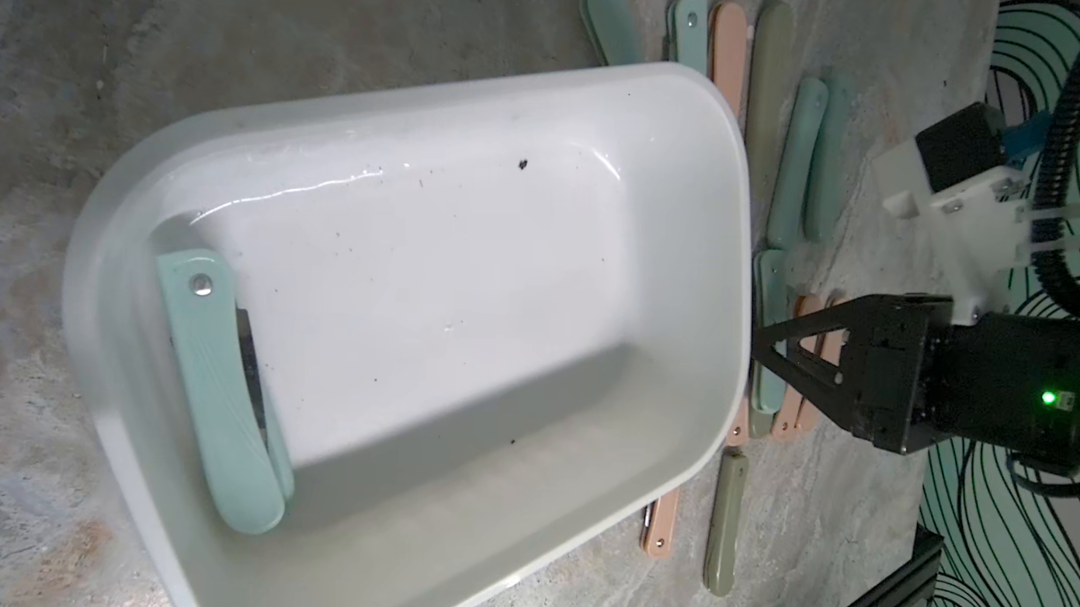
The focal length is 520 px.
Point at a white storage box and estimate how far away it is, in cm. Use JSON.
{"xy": [678, 342], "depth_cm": 26.4}
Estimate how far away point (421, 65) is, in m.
0.210
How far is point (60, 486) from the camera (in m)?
0.178
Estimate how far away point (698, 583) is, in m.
0.374
